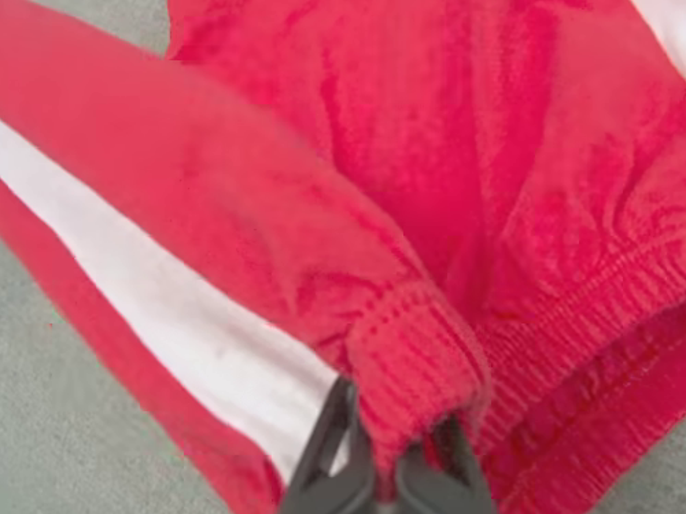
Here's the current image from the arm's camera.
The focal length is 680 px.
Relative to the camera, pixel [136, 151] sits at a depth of 16 centimeters.
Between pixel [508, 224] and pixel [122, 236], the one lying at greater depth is pixel [508, 224].
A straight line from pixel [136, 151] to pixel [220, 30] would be 13 centimeters long.
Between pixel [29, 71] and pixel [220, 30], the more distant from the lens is pixel [220, 30].
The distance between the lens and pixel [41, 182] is 16 centimeters.
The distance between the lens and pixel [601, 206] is 17 centimeters.
